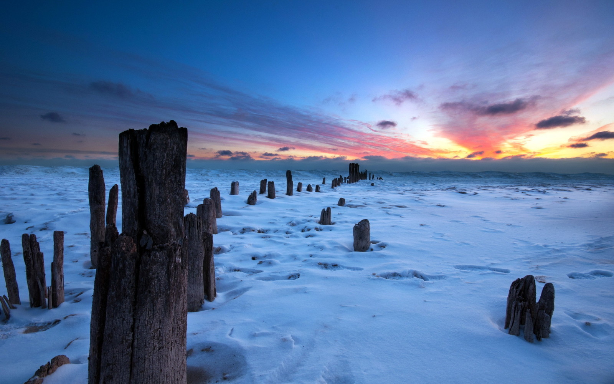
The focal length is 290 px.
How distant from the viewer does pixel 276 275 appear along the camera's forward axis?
13.4 ft

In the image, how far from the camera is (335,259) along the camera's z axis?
4.71 metres

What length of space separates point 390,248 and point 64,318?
15.6ft

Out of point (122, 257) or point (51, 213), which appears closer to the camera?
point (122, 257)

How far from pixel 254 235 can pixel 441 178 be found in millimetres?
57250

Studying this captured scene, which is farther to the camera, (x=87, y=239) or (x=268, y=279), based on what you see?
(x=87, y=239)

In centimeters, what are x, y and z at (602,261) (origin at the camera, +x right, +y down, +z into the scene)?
(492, 116, 479)

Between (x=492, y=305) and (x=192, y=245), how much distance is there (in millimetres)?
3429

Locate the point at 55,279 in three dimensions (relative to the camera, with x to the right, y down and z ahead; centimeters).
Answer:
(-294, 102, 337)

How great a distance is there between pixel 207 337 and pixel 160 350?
105 cm

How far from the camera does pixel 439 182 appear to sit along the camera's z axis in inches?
1748

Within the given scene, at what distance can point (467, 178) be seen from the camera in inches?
2245

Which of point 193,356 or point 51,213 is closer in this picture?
point 193,356

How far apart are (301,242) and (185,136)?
424 cm

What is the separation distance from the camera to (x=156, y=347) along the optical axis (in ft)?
5.39

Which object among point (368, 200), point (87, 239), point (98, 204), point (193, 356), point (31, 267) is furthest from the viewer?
point (368, 200)

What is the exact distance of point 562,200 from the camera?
48.0 ft

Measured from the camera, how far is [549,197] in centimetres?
1680

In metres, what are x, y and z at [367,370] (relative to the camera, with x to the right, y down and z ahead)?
(0.46, 1.35, 2.18)

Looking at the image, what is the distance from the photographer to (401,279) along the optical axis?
3.95m

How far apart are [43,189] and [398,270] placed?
17.9 metres

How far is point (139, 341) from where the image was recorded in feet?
5.28

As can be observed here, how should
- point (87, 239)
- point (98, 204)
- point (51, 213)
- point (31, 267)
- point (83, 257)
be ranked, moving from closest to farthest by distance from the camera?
point (31, 267), point (98, 204), point (83, 257), point (87, 239), point (51, 213)
